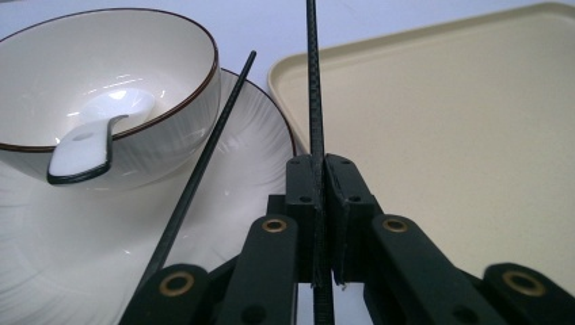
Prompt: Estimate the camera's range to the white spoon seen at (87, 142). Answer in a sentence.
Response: Judging by eye, the white spoon seen at (87, 142) is 9.6 cm from the camera.

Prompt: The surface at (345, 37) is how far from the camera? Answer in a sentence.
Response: Seen from the camera, the surface at (345, 37) lies at a depth of 29.7 cm.

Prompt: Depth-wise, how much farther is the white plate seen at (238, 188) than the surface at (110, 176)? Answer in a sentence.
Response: Along the optical axis, the white plate seen at (238, 188) is offset behind the surface at (110, 176) by 5.1 cm.

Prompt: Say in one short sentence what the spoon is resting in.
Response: The spoon is resting in the white bowl.

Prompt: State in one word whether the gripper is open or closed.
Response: Closed

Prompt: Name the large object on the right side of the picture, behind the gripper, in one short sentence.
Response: It is a beige tray.

